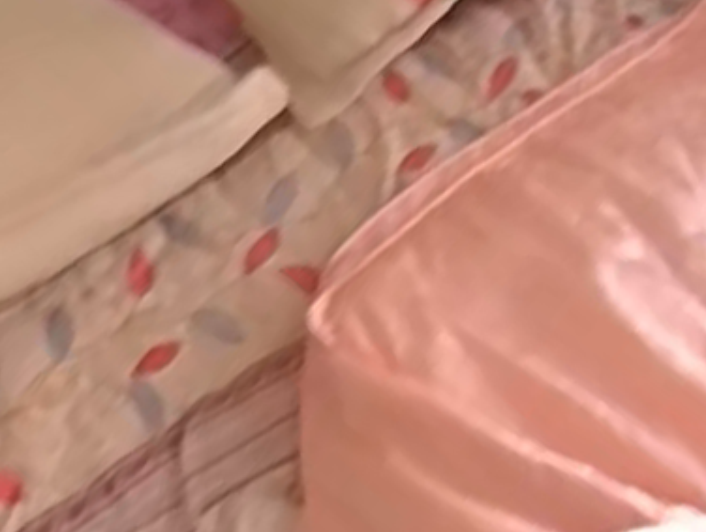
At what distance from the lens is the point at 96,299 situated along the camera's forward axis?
1043 millimetres

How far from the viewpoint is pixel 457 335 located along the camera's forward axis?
3.173 feet

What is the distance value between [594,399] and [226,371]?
288 mm

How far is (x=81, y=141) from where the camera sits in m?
1.000

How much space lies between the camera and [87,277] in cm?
105.4

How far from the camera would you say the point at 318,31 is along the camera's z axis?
1.108m

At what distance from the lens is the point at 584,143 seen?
1.097 meters

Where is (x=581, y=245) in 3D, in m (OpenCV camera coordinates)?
(0.184, -0.017, 1.026)

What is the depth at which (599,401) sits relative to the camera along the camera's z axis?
0.948 meters

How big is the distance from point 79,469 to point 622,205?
48.1 cm

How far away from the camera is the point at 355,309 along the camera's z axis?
38.15 inches

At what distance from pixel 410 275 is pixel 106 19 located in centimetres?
34.6

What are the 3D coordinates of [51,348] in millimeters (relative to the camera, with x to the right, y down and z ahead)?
(-239, 65, 1022)

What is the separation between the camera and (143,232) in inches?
42.32

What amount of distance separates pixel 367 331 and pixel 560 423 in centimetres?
15.8

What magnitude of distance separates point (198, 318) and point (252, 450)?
12.5 centimetres

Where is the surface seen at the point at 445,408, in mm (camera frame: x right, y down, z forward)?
(68, 103, 932)
